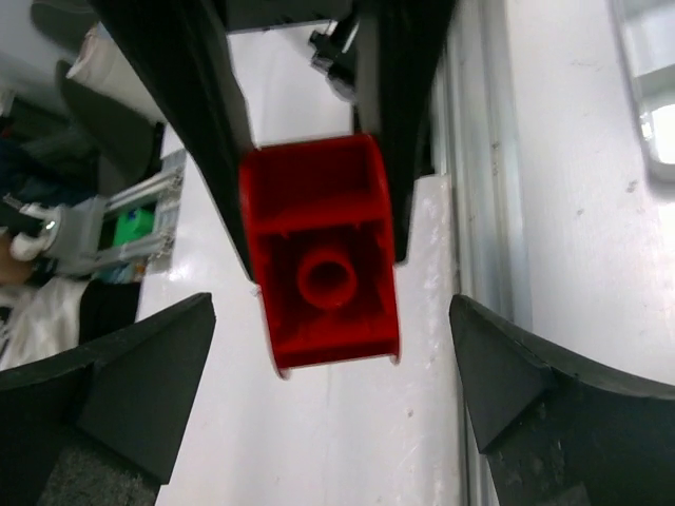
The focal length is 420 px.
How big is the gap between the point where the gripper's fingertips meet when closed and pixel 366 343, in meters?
0.048

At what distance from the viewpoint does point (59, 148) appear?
2.638m

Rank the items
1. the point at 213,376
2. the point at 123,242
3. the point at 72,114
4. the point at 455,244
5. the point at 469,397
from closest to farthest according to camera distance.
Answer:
the point at 469,397 → the point at 455,244 → the point at 213,376 → the point at 123,242 → the point at 72,114

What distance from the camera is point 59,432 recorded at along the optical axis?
0.070m

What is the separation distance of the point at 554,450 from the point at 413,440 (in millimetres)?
335

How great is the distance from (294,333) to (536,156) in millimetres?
348

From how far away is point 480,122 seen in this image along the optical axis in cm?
42.6

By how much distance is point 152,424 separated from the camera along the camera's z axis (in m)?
0.103

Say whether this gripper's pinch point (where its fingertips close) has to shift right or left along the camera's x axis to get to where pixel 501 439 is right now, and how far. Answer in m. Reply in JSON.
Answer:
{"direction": "right", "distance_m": 0.043}

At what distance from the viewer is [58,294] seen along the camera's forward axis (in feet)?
3.074

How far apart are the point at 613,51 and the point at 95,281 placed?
102.6 cm

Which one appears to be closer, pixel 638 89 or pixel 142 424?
pixel 142 424

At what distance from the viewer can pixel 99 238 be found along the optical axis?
88.2 cm

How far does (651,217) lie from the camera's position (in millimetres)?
312

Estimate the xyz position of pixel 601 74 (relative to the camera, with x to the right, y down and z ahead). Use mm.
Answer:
(223, -154, 358)

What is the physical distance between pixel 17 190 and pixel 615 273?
8.113 ft

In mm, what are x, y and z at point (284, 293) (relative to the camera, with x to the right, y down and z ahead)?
(-16, 11, 105)

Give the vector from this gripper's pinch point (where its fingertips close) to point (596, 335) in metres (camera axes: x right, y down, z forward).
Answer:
(0.198, 0.047, 0.167)

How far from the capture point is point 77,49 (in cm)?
232.3

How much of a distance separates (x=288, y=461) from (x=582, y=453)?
1.520 feet

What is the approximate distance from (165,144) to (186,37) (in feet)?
2.759

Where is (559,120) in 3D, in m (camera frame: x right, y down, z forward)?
(0.193, -0.117, 0.372)

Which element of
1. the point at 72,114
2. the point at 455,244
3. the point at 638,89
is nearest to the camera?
the point at 638,89

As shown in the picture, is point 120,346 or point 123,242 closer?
point 120,346

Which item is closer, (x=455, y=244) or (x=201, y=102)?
(x=201, y=102)

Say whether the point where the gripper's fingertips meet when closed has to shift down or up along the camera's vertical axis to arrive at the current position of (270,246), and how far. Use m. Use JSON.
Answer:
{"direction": "up", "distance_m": 0.020}

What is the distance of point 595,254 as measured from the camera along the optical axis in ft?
1.081
